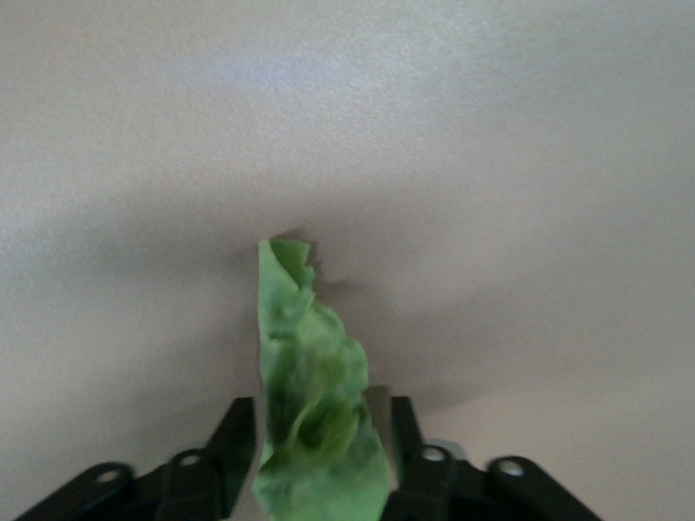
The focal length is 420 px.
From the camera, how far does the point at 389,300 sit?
154 millimetres

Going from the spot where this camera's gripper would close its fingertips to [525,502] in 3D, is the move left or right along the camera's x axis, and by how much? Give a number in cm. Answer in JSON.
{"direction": "right", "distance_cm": 5.0}

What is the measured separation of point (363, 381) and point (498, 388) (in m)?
0.064

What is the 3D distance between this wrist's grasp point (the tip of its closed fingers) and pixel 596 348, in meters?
0.113

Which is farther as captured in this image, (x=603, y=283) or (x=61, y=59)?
(x=603, y=283)

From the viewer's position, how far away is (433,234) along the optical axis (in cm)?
15.0

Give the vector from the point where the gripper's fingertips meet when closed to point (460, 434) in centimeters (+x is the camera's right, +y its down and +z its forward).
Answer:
(5.6, 1.1, 0.8)

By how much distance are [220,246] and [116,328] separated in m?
0.048

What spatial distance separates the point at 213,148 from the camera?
136 mm

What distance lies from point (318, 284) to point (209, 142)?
6.0cm

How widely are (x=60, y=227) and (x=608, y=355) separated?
0.684 ft

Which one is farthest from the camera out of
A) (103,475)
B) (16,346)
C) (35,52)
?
(16,346)

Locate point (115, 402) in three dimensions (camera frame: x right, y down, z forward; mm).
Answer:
(-87, 52, 154)

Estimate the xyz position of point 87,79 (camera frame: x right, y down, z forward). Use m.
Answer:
(-0.081, -0.056, 0.128)

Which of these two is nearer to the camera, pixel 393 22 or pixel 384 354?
pixel 393 22

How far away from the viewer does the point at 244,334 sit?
5.99 inches

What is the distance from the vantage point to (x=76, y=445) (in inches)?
6.18

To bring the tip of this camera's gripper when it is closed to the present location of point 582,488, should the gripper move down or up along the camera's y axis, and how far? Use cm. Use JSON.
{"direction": "down", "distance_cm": 4.1}

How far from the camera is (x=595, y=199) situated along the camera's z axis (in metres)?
0.152

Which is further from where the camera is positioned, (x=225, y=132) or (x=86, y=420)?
(x=86, y=420)

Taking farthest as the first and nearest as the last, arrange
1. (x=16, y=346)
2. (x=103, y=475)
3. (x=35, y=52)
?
(x=16, y=346), (x=35, y=52), (x=103, y=475)

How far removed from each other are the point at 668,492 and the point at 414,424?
0.145m

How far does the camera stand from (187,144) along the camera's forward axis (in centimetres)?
13.5

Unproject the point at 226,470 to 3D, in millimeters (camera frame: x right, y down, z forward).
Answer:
(-36, 60, 121)

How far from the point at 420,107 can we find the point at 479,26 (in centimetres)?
3.1

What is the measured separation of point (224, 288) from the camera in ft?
0.484

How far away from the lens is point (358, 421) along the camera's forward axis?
136 millimetres
